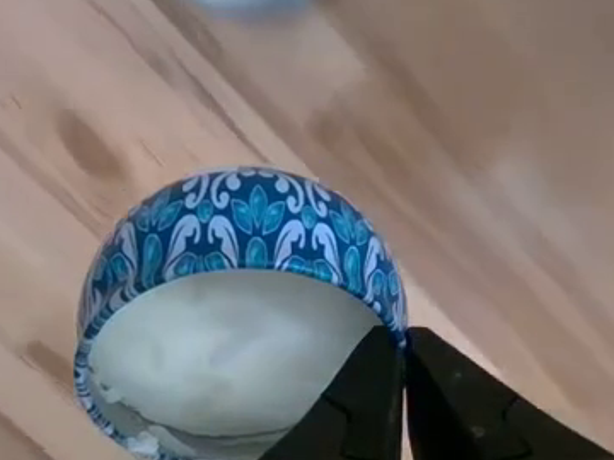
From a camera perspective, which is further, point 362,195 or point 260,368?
point 362,195

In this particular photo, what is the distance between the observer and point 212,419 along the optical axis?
0.119m

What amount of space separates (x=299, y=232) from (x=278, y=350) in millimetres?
31

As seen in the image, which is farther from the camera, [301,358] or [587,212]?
[587,212]

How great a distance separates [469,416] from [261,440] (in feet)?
0.226

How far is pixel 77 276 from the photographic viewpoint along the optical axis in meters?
0.275

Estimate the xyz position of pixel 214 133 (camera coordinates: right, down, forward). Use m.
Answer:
(-0.038, -0.040, 0.237)

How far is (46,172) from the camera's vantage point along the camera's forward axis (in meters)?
0.260

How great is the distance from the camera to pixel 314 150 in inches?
9.05

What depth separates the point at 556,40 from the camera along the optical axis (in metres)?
0.197

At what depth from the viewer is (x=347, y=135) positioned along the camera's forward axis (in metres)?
0.225

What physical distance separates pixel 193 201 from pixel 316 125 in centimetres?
13.5

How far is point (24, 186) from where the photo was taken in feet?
0.870

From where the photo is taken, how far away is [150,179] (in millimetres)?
250

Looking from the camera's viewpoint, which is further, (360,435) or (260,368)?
(260,368)

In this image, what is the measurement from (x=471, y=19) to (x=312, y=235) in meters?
0.143

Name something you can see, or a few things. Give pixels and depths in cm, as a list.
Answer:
- blue-patterned cup [241, 310]: 11.1 cm

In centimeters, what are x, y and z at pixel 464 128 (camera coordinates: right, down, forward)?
(6.2, -4.0, 21.4)
